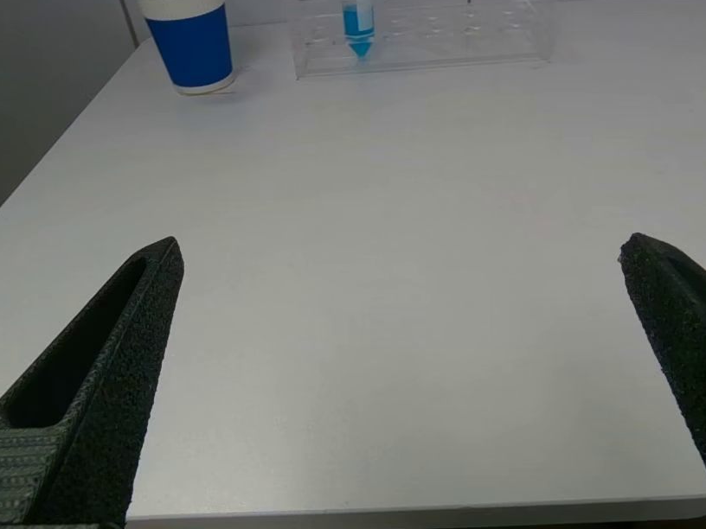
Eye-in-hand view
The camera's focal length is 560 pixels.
**Judge whether the point at column 653, row 214 lies more than 480 millimetres away from the camera. (Y/N)**
N

**How much deeper does the point at column 287, row 278 sit in the image than the point at column 509, row 394? Tell me briefly.**
by 72 millimetres

**The point at column 332, row 15 is it farther from camera than the point at column 369, row 160? (Y/N)**
Y

